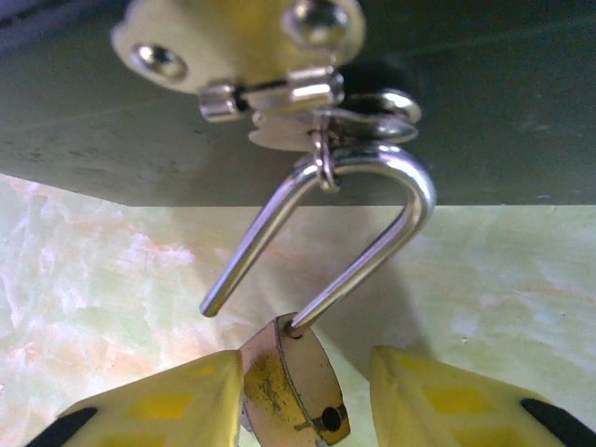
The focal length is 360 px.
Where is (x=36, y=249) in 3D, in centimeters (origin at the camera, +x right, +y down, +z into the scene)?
(-12.8, 1.2, 17.4)

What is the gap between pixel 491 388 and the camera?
0.068 m

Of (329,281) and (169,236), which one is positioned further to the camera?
(169,236)

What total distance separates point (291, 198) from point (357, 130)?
0.016 metres

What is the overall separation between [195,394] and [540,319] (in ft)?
0.250

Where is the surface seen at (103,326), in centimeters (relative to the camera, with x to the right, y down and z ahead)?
(-7.9, 4.1, 14.4)

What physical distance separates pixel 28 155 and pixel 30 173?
2.1cm

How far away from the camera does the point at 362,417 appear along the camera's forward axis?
0.094 meters

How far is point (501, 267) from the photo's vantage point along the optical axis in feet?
0.283

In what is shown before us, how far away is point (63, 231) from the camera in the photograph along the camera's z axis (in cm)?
16.7

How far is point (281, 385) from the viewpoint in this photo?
8.4cm

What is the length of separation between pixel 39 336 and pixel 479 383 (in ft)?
0.588

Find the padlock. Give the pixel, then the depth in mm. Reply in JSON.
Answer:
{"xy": [293, 387], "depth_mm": 83}

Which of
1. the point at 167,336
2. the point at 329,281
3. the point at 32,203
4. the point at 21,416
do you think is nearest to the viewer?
the point at 329,281

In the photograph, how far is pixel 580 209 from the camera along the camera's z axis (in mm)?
81

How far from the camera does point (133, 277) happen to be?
0.141 metres

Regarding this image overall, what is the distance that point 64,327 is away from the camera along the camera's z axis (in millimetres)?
155

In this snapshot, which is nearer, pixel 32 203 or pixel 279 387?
pixel 279 387
